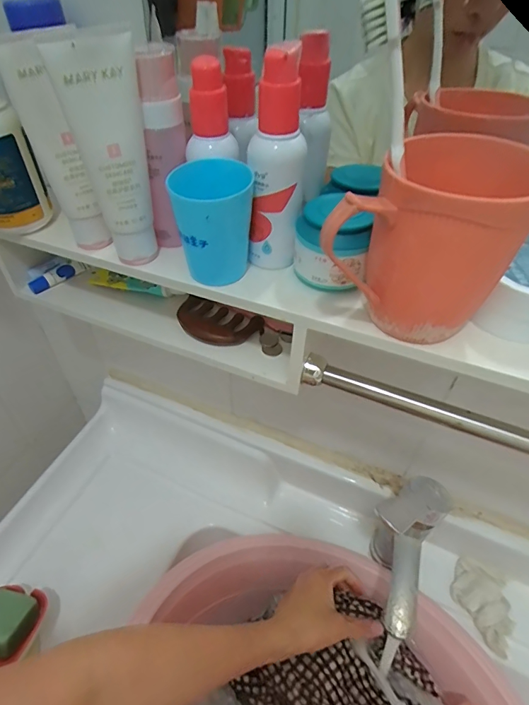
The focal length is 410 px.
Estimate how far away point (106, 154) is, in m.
0.303
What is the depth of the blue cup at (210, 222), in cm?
32.5
